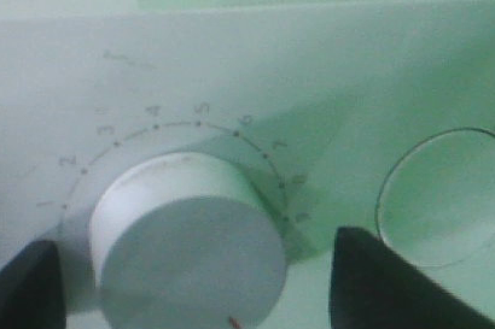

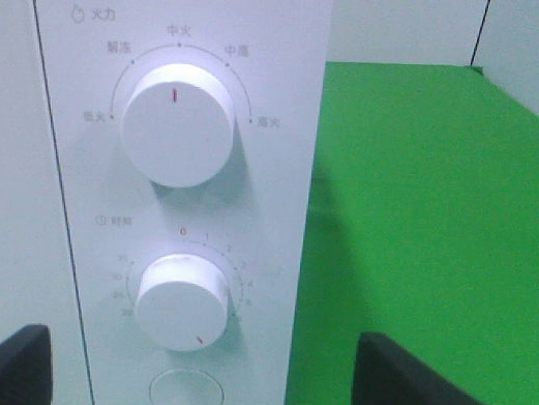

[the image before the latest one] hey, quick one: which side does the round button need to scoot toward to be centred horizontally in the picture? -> left
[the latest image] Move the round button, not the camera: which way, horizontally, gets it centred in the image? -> right
